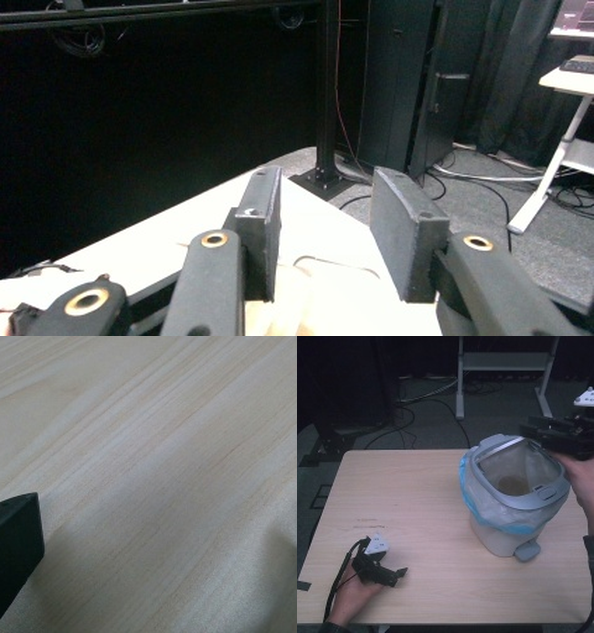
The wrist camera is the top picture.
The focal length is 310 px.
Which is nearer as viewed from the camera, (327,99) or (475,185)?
(327,99)

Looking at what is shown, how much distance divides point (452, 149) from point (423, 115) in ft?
2.59

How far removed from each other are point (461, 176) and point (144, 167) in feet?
5.93

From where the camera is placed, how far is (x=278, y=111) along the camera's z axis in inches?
63.68

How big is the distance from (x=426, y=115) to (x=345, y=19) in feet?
2.04

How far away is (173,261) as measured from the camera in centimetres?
55.0

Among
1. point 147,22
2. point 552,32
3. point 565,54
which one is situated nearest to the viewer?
point 147,22

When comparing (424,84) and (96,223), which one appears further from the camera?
(424,84)

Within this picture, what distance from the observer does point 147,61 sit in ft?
3.52

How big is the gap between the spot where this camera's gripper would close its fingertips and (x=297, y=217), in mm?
534

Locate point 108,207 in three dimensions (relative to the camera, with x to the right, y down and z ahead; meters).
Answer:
(-0.730, 0.156, 1.175)

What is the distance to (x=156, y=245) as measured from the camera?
1.918 ft

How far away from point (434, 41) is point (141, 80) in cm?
122.9

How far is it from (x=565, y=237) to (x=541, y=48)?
99.9cm

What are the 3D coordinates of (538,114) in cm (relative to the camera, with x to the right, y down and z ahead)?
(146.0, -32.4, 182.1)

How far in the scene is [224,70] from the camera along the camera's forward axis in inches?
51.25

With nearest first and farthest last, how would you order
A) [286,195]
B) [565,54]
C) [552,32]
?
1. [286,195]
2. [552,32]
3. [565,54]

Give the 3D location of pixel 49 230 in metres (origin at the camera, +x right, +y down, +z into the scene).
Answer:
(-0.861, 0.218, 1.054)

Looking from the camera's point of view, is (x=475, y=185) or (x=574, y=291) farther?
(x=475, y=185)

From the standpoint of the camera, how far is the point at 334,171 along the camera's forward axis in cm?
183.6

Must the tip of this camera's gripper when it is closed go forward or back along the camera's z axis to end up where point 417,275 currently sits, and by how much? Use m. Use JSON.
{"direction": "back", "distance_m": 0.037}

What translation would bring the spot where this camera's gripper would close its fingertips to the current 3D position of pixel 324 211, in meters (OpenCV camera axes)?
(0.050, 0.088, 0.538)

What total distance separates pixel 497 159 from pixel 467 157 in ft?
0.64

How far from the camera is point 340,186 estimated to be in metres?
1.83

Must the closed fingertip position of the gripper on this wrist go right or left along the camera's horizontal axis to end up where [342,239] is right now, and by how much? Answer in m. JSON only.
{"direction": "right", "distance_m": 0.079}

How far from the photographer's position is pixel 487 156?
84.24 inches

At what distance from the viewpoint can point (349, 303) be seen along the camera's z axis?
46.1 cm
